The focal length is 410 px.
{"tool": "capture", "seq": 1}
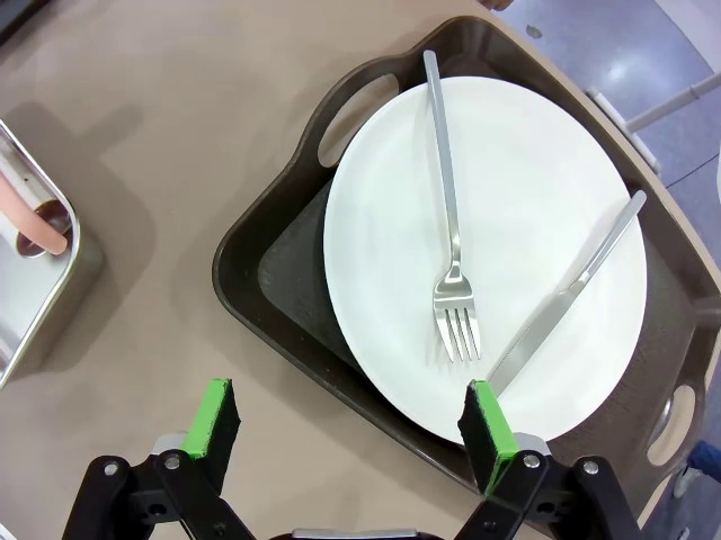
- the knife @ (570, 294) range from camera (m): 0.261
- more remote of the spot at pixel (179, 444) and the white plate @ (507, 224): white plate @ (507, 224)
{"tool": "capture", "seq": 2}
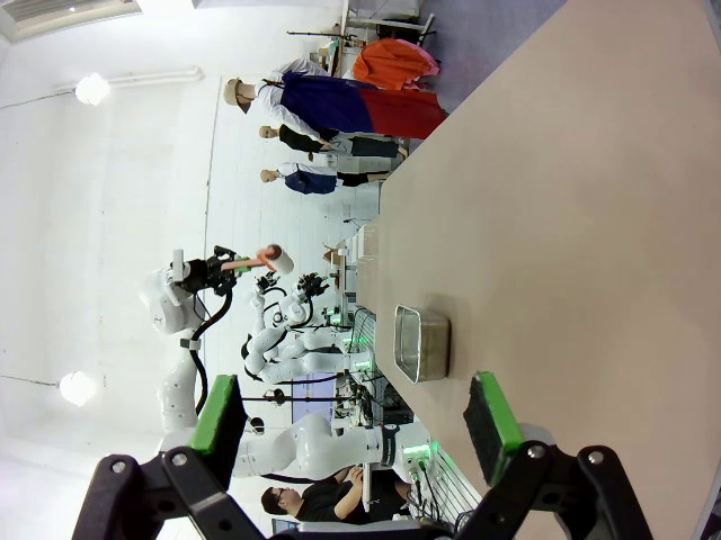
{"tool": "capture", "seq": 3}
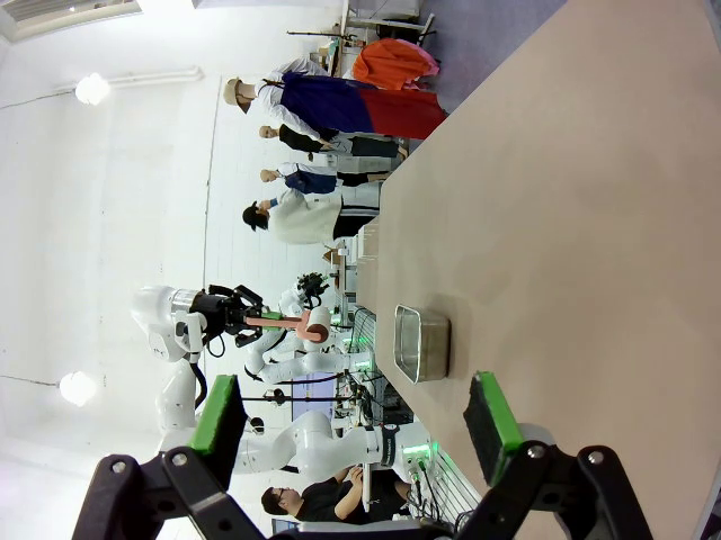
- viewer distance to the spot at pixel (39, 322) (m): 3.704
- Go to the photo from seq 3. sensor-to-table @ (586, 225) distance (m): 0.336
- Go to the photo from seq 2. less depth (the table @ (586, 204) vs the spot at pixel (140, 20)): table @ (586, 204)
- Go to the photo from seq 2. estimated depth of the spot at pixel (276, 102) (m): 2.248
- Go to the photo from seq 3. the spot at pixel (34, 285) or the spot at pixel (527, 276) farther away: spot at pixel (34, 285)
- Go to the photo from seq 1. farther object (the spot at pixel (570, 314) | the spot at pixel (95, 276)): spot at pixel (570, 314)
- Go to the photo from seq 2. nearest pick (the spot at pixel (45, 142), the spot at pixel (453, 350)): spot at pixel (453, 350)
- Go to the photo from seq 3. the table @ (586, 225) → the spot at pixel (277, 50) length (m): 4.773
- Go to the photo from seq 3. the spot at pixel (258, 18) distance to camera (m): 3.681
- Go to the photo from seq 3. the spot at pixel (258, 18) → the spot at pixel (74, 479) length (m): 5.307
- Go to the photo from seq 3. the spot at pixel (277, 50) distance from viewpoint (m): 4.173
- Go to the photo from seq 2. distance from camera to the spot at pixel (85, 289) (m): 3.912
